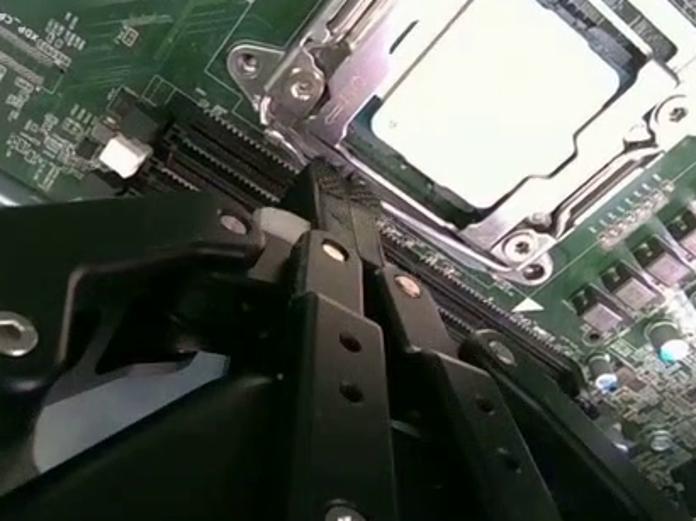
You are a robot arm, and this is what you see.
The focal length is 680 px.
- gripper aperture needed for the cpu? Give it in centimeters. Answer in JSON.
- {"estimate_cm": 4.3}
